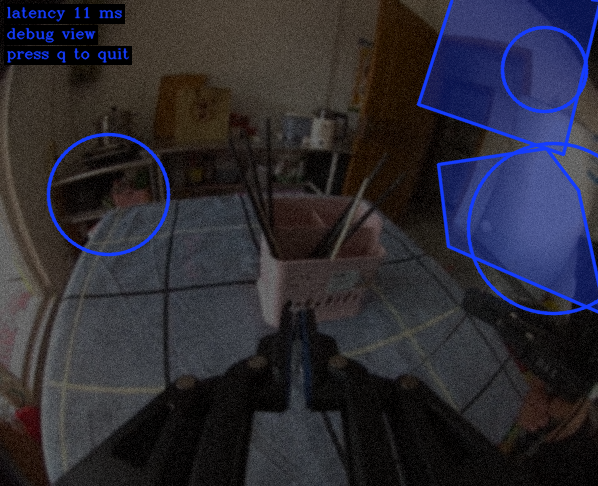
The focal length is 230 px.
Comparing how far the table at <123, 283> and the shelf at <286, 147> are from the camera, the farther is the shelf.
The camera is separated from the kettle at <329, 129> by one hundred fourteen centimetres.
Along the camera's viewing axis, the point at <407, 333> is thirty-one centimetres out.
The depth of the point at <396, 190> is one hundred seventy-one centimetres.
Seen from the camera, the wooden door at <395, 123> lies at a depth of one hundred twenty-eight centimetres.
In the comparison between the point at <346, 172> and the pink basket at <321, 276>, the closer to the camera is the pink basket at <321, 276>.
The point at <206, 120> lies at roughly one hundred five centimetres from the camera.
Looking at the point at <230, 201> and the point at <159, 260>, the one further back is the point at <230, 201>.
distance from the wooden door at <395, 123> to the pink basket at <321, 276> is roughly one hundred fifty-four centimetres
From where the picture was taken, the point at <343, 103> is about one hundred forty-eight centimetres away.
